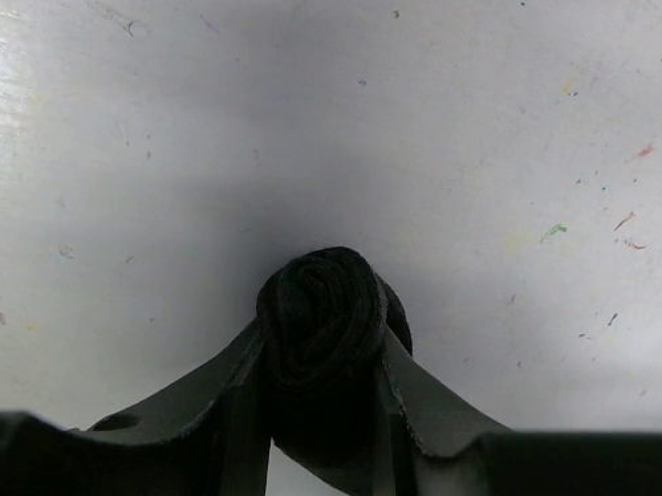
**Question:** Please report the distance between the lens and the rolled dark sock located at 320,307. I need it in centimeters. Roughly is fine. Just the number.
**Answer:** 13

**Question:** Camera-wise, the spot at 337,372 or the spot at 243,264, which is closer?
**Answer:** spot at 337,372

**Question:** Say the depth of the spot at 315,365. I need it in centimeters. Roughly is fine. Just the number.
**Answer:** 12

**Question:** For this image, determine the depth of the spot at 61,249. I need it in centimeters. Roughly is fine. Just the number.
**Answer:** 13

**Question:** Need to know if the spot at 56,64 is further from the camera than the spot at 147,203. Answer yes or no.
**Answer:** no

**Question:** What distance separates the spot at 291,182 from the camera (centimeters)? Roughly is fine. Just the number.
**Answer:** 14

